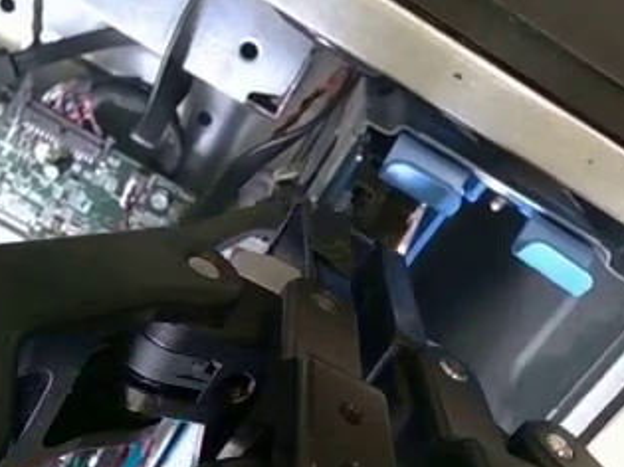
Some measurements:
Along the viewing direction, how far away is pixel (549,349) (m)? A rough figure will do. Reply in plain English.
Around 0.19 m.
Estimate how far from the lens pixel (4,42) is. In m, please. A rough figure will do. Reply in plain English.
Its depth is about 0.30 m.
What's the straight distance from pixel (123,18) over to pixel (613,359) (m)? A rough figure will do. Reply in plain English.
I get 0.14 m.
Depth estimate for pixel (123,18), please. In m, please. A rough figure will do. Reply in plain English.
Somewhere near 0.20 m.
